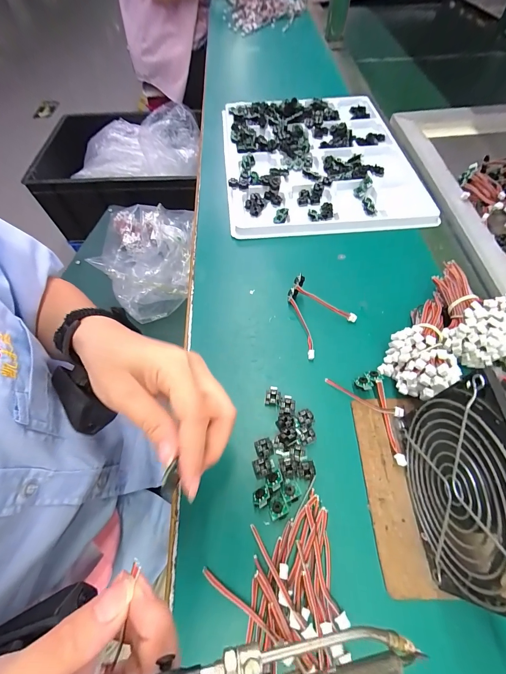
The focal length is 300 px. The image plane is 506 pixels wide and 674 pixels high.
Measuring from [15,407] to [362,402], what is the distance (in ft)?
0.91

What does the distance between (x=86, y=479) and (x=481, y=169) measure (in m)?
0.66

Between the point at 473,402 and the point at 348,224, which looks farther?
the point at 348,224

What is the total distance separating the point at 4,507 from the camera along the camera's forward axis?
196mm

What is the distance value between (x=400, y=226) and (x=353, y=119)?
11.57 inches

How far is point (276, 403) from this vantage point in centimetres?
27.9

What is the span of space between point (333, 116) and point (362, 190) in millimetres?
215

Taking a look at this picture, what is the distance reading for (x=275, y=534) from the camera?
230 mm

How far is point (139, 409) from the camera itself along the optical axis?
0.18m

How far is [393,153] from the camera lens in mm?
506

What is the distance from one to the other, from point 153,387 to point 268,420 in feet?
0.42

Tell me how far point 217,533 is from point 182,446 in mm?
116

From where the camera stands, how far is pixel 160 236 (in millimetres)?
608

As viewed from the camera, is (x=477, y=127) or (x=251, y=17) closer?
(x=477, y=127)

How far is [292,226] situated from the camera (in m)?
0.40

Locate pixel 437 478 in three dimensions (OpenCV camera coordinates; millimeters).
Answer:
(128, 98, 207)

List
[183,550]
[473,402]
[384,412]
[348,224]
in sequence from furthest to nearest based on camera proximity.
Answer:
[348,224], [384,412], [183,550], [473,402]

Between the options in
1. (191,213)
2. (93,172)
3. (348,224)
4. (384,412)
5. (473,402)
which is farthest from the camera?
(93,172)

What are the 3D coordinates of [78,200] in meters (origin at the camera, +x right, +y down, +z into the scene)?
(-0.540, -0.422, 0.918)

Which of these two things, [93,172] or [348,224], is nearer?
[348,224]

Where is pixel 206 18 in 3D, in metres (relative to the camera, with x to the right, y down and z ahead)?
(-0.154, -1.060, 0.989)

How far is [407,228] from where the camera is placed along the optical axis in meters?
0.41

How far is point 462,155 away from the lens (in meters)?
0.59
